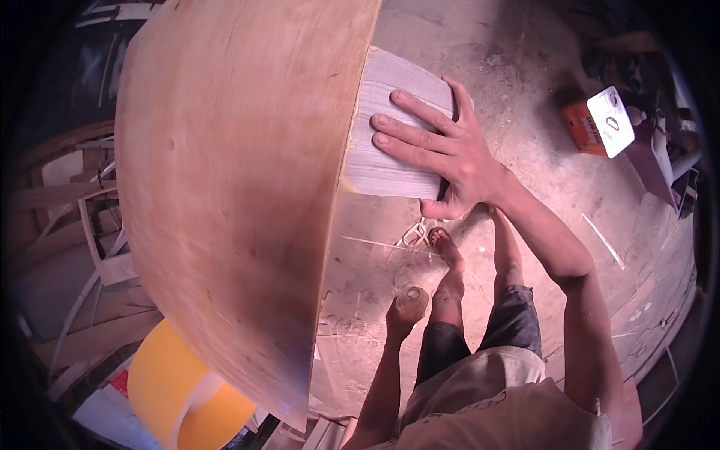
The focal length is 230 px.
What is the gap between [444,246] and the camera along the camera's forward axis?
40.23 inches

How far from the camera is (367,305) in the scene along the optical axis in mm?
1378

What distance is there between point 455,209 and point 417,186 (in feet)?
0.17

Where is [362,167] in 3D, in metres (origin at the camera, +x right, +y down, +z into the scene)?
(0.004, -0.059, 0.204)

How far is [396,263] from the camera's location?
47.02 inches

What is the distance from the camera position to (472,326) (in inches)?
44.32

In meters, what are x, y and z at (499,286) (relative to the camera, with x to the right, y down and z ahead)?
(0.384, 0.147, 0.530)

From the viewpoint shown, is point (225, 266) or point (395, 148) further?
point (225, 266)

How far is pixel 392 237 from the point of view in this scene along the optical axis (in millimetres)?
1153

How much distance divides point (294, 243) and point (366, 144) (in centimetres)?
12.5

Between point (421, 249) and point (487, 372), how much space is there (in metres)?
0.77

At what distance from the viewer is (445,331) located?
52.6 cm

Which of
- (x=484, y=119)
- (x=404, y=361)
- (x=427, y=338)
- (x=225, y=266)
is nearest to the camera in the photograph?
(x=225, y=266)

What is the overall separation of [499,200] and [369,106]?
0.18 meters

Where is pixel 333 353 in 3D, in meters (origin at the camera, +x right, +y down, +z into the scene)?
(-0.191, 0.931, 1.596)

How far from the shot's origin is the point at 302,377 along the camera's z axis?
1.126ft

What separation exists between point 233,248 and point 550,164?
1.16m

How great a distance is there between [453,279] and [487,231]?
0.35 m

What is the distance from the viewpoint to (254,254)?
270 millimetres

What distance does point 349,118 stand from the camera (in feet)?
0.58

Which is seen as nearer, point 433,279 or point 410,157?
point 410,157

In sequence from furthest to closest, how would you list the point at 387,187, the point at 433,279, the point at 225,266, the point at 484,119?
the point at 433,279 → the point at 484,119 → the point at 225,266 → the point at 387,187

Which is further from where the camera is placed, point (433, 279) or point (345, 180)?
point (433, 279)
